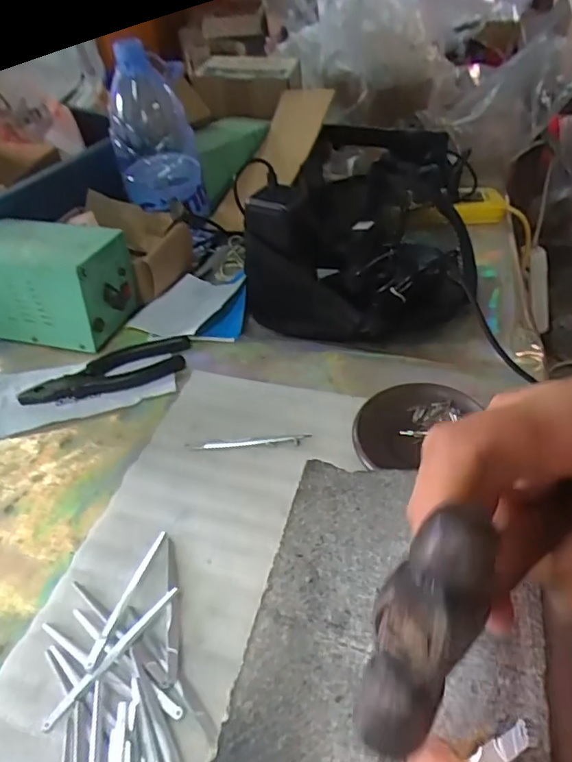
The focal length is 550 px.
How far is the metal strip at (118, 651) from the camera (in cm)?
34.1
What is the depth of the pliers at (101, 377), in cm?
54.7
